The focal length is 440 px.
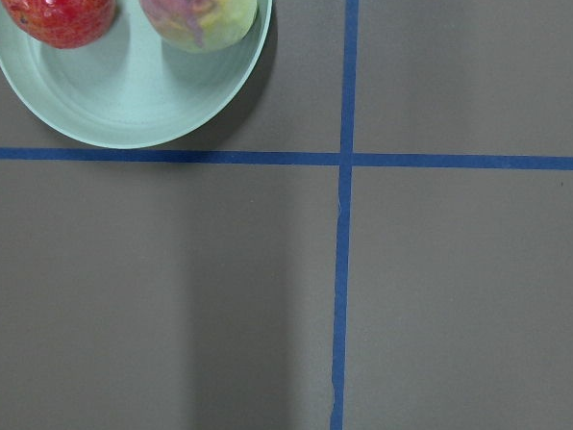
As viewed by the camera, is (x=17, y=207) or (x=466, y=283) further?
(x=17, y=207)

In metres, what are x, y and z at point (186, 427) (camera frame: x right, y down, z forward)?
(-0.086, 0.183, 0.382)

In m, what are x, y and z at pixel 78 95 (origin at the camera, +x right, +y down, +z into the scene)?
(-0.172, -0.099, 0.369)

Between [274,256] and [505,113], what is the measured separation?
0.214 m

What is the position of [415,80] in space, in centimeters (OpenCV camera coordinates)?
(10.2, -10.6, 34.7)

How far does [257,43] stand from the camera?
1.104 ft

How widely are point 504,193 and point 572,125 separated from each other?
72mm

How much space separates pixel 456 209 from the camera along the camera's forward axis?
1.140ft

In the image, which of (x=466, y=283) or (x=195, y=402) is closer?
(x=466, y=283)

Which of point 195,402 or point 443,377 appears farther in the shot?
point 195,402

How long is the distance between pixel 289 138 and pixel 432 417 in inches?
10.03

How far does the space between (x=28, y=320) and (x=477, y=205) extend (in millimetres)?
395

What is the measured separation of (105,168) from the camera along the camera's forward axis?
381mm

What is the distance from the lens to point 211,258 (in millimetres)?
373

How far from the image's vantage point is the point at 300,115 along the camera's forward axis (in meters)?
0.359

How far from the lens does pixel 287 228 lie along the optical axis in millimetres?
364

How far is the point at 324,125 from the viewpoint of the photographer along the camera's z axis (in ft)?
1.172

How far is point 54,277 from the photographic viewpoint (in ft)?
1.282

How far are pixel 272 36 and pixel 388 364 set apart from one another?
0.926 ft

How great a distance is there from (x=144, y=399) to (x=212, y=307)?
10.3cm

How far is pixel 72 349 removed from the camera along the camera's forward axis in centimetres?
39.1
